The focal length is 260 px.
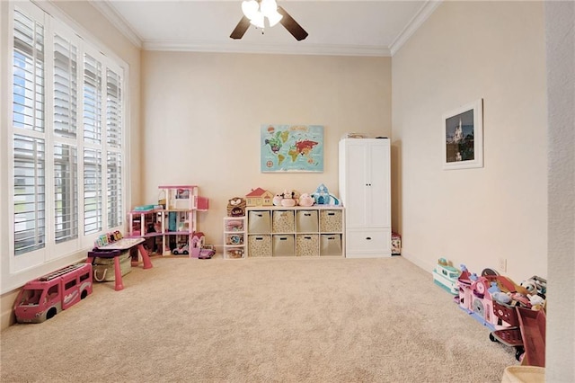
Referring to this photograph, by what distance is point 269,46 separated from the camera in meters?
3.74

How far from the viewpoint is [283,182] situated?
12.8ft

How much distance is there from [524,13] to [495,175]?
3.79ft

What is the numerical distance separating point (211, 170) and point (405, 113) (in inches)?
112

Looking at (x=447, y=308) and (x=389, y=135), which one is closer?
(x=447, y=308)

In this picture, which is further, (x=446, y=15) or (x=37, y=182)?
(x=446, y=15)

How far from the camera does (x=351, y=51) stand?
12.7ft

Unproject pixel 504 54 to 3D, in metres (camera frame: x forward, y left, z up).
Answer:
(1.98, -1.67, 1.06)

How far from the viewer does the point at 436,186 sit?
9.20ft

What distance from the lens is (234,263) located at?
3.28 meters

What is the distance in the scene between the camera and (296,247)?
352 cm

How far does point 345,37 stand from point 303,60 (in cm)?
66

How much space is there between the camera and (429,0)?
278cm

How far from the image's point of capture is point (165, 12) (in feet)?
9.89

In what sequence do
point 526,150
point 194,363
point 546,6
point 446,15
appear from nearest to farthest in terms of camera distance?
point 546,6, point 194,363, point 526,150, point 446,15

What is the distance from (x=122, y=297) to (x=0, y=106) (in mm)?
1711

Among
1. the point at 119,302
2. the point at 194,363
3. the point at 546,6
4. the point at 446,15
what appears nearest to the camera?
the point at 546,6

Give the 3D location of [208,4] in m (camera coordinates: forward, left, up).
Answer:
(2.87, 0.88, 2.08)

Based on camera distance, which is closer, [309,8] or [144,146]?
[309,8]

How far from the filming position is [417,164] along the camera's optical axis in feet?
10.4

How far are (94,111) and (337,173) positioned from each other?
124 inches

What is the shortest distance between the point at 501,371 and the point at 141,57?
495cm

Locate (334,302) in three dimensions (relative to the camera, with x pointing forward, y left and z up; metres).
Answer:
(2.16, -0.40, -0.93)
